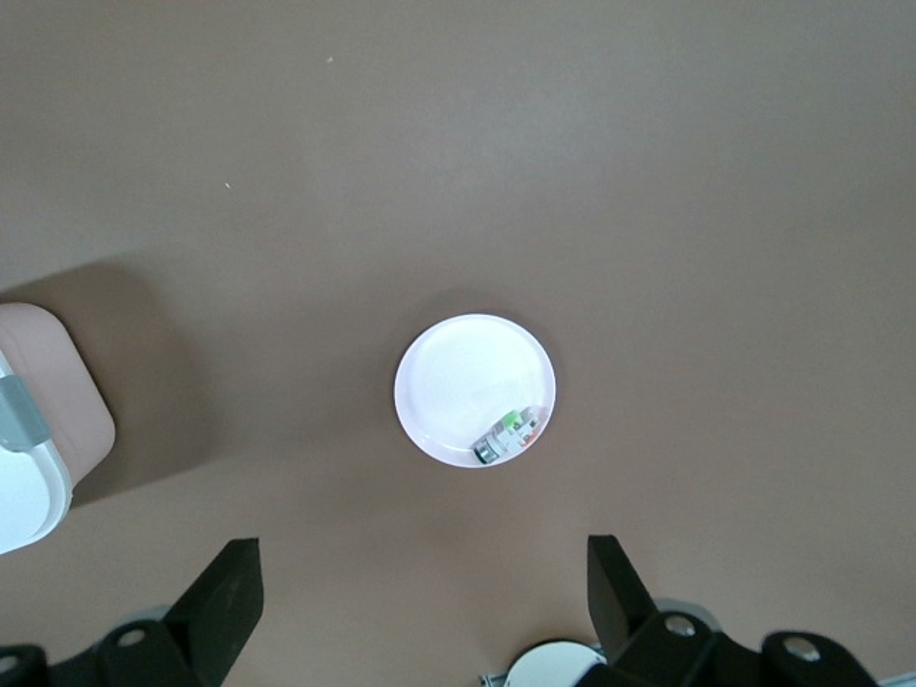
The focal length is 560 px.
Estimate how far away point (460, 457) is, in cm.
65.6
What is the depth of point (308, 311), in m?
0.619
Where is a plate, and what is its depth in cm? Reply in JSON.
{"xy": [475, 368], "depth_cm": 63.8}
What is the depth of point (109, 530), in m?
0.673
